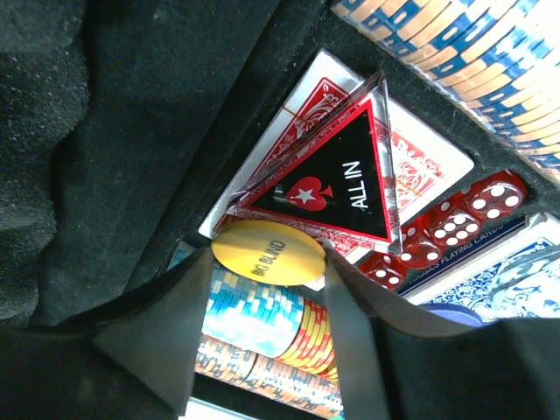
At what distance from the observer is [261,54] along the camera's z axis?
0.083m

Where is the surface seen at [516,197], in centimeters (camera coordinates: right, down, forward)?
(8.3, -0.6, 12.0)

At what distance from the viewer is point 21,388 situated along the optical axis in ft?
0.152

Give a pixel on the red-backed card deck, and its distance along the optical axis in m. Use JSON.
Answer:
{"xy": [429, 161], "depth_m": 0.115}

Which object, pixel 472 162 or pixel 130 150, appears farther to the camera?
pixel 472 162

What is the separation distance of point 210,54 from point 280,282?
0.095 meters

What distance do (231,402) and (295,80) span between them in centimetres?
19.9

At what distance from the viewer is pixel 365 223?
0.127 meters

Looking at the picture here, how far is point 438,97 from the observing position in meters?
0.101

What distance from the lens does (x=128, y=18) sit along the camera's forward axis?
0.216ft

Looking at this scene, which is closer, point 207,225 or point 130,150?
point 130,150

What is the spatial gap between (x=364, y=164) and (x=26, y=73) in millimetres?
90

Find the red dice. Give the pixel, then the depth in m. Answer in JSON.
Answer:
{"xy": [455, 223], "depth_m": 0.131}

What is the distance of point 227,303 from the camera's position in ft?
0.502

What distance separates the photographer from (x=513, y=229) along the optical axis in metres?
0.131

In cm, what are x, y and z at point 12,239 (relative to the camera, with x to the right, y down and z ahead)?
(-8.2, 0.8, 10.4)

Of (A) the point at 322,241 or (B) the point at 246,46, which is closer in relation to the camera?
(B) the point at 246,46

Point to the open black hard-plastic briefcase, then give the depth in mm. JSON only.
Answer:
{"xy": [132, 131], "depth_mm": 81}

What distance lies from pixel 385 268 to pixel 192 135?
0.107m

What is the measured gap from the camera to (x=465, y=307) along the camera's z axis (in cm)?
15.7
